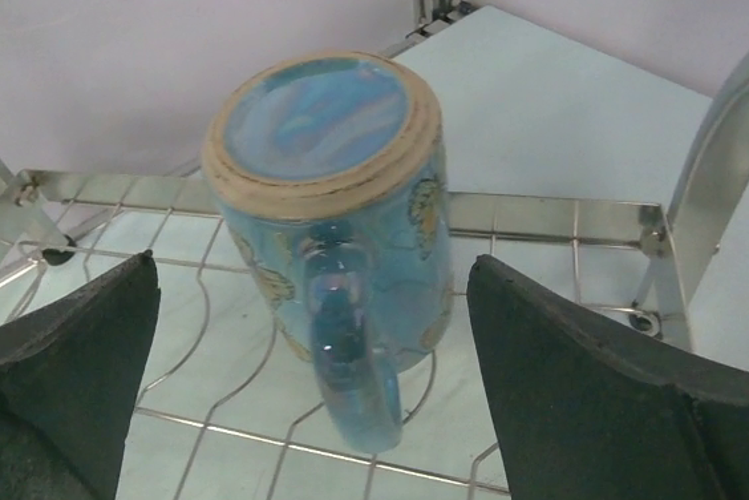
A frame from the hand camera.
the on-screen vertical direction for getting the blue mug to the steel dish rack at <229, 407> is down
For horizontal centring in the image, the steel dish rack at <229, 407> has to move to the right.
